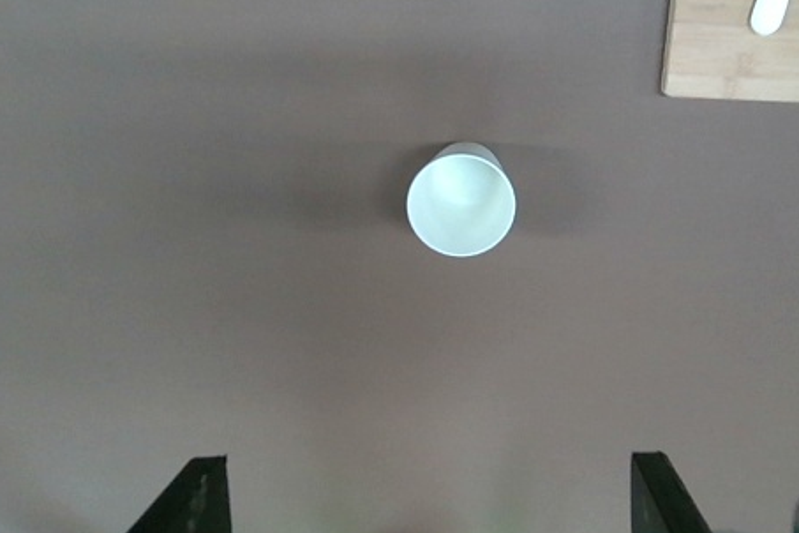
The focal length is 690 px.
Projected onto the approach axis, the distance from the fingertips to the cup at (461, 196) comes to 16 in.
